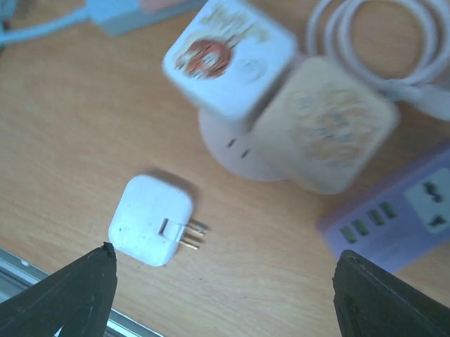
Input: Suppose a hand passes sideways just in front of the lens, blocking the purple power strip near (399, 220) later than the white charger near (150, 222). From which side, right or left, did it enter?
a) left
b) right
Output: a
Input: If a vertical line is drawn on the image halfway between the purple power strip near (399, 220) and the white charger near (150, 222), is the white charger near (150, 222) to its right or left?
a) right
b) left
Output: b
